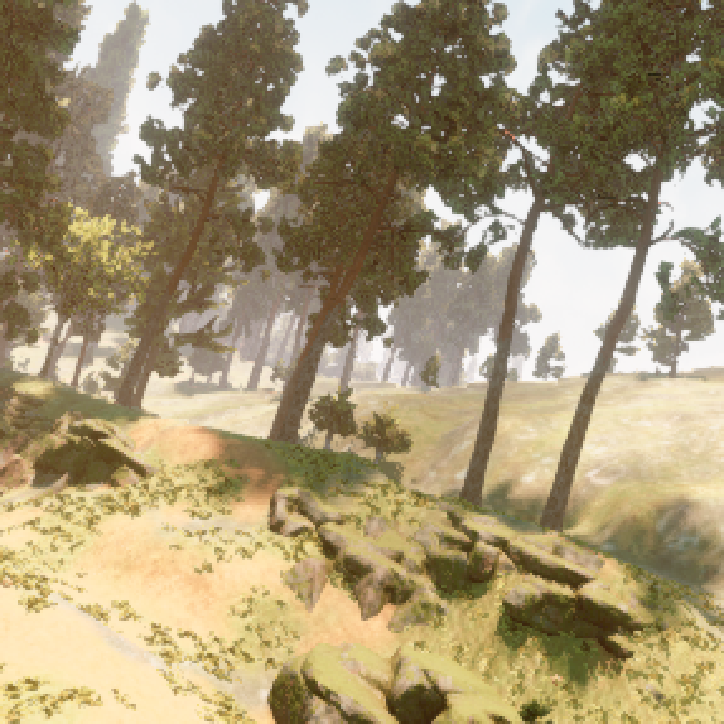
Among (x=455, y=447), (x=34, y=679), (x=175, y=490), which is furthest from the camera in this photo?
(x=455, y=447)

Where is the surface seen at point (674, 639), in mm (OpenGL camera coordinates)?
(11014, -9594, -29682)

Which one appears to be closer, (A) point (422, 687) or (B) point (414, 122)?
(A) point (422, 687)

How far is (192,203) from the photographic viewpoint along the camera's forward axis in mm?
62389

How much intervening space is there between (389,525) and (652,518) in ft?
51.4

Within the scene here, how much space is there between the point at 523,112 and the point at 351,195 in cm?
1106

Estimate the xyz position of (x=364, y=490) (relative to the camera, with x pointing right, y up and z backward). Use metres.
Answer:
(0.10, -5.46, -36.19)

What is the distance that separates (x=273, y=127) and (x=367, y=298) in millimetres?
12259

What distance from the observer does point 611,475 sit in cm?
4722

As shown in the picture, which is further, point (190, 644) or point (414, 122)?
point (414, 122)

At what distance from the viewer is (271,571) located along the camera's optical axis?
105 feet

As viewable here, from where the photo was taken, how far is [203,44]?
49500mm

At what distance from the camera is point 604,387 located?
72.2 m

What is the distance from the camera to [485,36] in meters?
42.8

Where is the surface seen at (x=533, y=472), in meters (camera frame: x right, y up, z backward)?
(10.34, -6.44, -49.72)

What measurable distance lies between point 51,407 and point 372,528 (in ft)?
75.9

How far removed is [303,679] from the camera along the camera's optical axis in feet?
87.6

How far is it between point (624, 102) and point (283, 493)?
76.6ft

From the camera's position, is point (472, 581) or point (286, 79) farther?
point (286, 79)

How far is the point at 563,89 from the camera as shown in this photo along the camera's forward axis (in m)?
48.7

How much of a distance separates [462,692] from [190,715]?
868 centimetres

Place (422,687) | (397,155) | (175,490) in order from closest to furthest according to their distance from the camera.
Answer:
(422,687) < (175,490) < (397,155)

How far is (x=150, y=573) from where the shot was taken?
3115 centimetres
